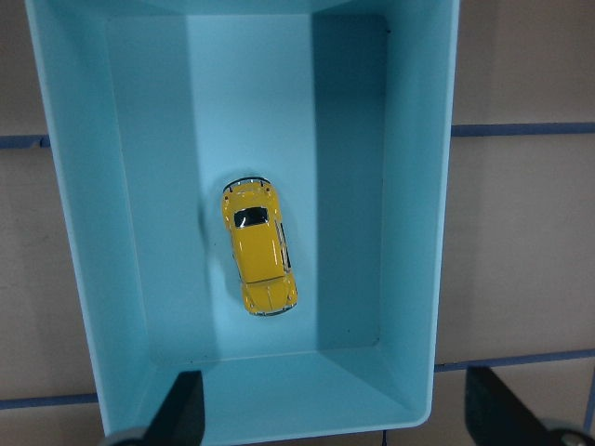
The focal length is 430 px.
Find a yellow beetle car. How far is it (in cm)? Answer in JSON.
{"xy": [251, 209], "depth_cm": 34.1}
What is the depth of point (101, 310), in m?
0.30
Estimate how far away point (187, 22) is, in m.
0.33
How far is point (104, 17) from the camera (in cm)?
31.4
